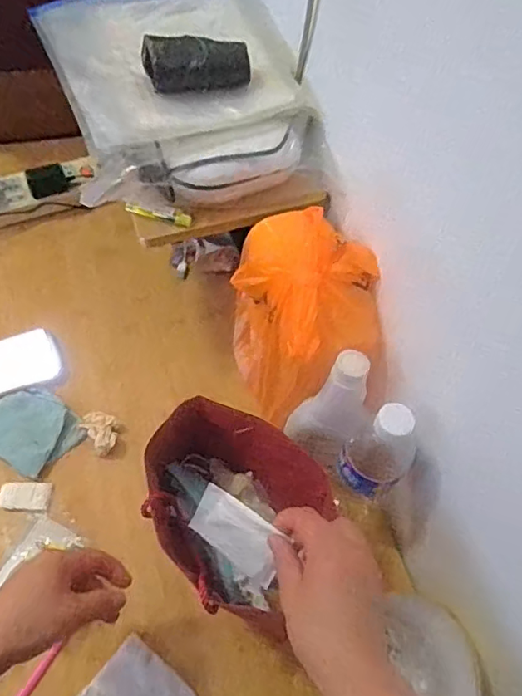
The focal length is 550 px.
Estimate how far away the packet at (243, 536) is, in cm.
44.7
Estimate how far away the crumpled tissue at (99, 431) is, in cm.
65.9
